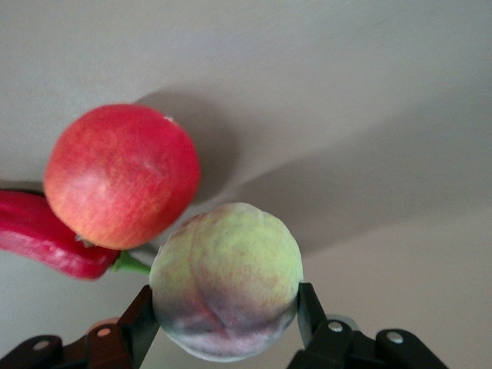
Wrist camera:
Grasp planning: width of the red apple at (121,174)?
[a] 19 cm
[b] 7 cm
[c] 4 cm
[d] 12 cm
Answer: b
